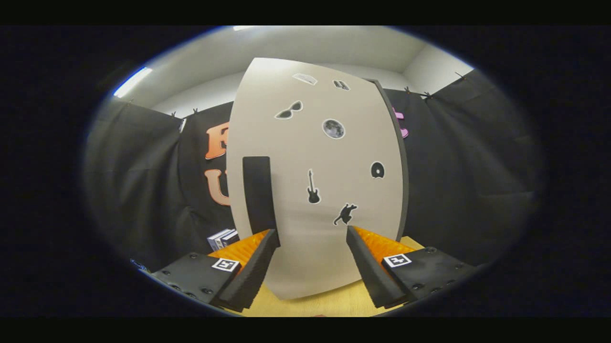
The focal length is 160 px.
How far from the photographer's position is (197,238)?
0.836 m

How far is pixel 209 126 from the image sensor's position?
99.8 centimetres

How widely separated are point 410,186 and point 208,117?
160.5 centimetres

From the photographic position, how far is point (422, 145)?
2.631ft

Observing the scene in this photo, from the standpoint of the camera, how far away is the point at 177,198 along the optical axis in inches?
34.19

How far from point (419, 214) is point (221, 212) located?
1.291 meters

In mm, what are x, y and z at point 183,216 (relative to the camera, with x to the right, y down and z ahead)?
(-925, 327, 853)

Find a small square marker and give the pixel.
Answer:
[225, 265]

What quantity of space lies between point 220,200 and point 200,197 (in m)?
0.201

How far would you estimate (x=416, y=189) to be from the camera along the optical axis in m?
0.806

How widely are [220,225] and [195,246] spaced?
325 millimetres

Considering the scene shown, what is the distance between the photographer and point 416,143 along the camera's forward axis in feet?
2.658

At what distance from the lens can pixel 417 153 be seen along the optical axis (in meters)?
0.809

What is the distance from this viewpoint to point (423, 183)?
796 millimetres

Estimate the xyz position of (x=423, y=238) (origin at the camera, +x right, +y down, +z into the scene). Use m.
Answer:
(0.795, 0.484, 0.776)
